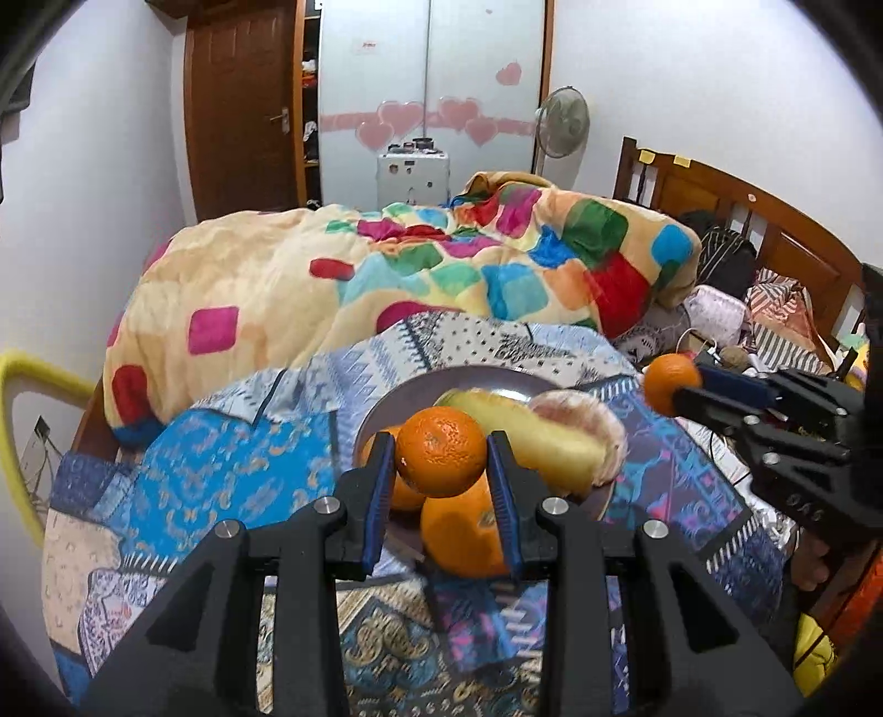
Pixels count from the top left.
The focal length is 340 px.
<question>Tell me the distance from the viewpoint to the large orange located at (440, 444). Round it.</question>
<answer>11cm</answer>
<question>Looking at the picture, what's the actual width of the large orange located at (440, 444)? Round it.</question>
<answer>3cm</answer>
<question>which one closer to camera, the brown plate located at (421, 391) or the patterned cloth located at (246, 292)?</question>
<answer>the brown plate</answer>
